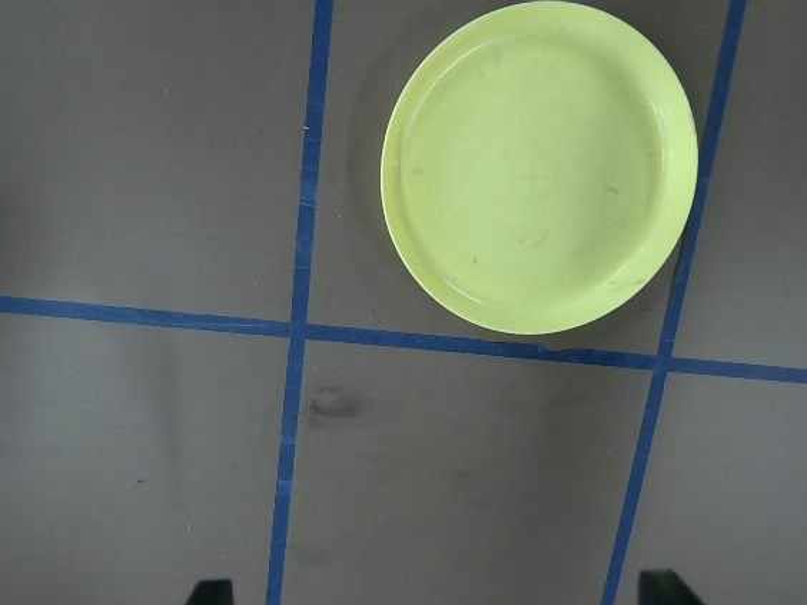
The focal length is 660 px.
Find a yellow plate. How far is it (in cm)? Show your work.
Position in the image: (540, 163)
Edges: (381, 168), (697, 168)
Span in the image = 697 − 381 = 316 px
Actual span ≈ 18.5 cm
Depth = focal length × actual span ÷ span in the image = 660 × 18.5 ÷ 316 = 38.6 cm
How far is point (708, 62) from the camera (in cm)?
38.8
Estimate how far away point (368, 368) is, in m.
0.419
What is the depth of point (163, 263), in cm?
39.4
